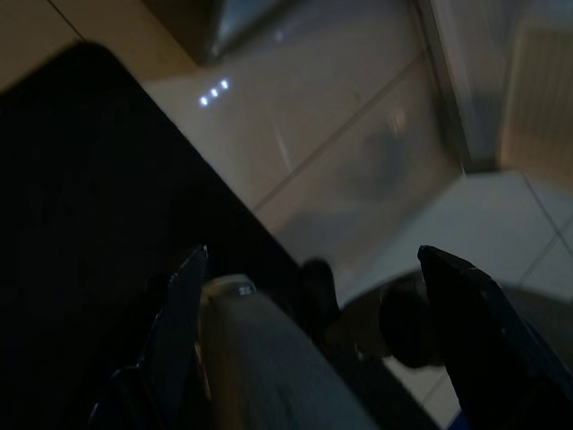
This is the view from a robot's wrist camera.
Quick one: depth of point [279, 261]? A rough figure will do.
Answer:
66 cm from the camera.
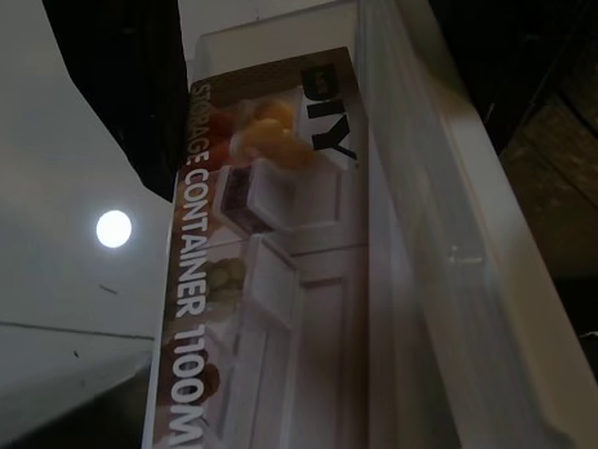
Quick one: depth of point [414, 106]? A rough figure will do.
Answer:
9 cm from the camera.
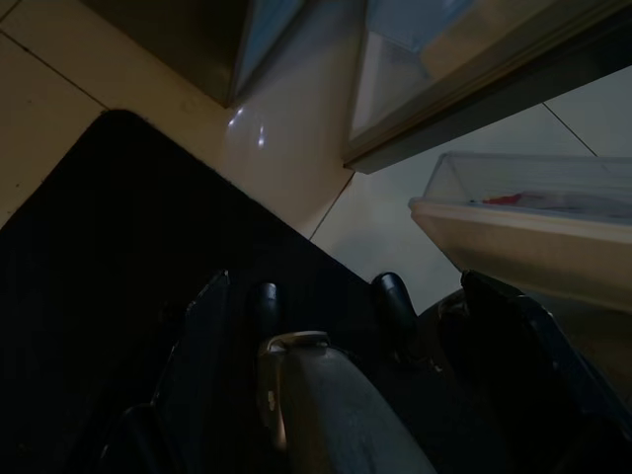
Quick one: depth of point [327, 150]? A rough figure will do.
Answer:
73 cm from the camera.
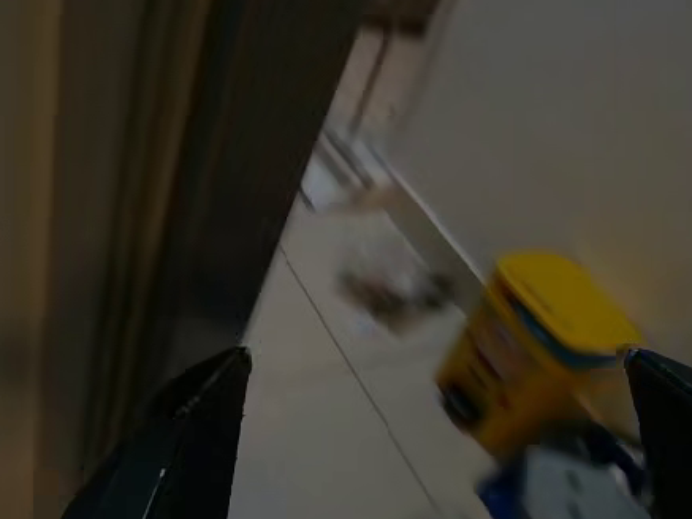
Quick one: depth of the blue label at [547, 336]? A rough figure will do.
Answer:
86 cm from the camera.
